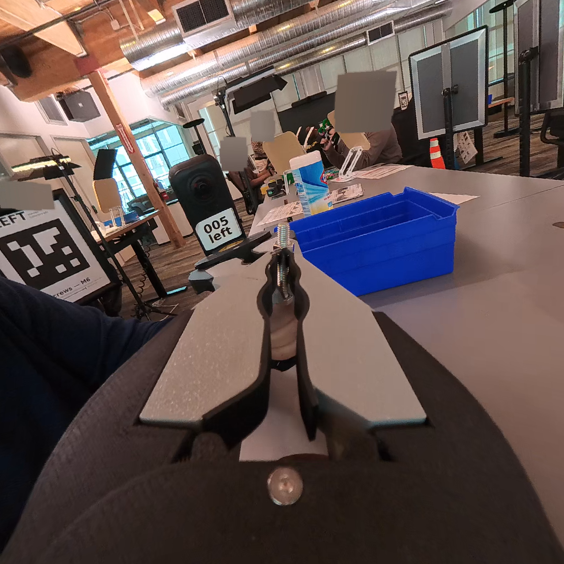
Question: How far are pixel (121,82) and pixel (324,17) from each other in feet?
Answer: 11.6 feet

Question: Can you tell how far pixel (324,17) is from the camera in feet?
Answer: 15.9 feet

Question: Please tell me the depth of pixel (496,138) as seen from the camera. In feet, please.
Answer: 16.3 feet

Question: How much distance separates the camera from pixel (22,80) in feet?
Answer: 13.4 feet

